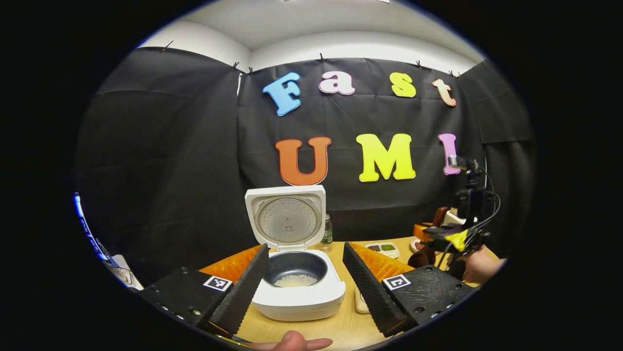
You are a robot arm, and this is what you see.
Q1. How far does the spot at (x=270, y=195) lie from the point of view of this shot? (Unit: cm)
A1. Approximately 38.9 centimeters.

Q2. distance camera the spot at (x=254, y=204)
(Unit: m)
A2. It's roughly 0.395 meters from the lens.

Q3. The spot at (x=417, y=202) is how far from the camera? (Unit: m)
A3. The camera is 0.742 meters from the spot at (x=417, y=202).

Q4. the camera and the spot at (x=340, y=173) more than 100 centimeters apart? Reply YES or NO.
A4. NO

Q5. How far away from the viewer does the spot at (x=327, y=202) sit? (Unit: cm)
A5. Maybe 82.3 centimeters.

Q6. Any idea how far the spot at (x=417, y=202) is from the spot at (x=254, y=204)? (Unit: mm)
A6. I'd say 855 millimeters.

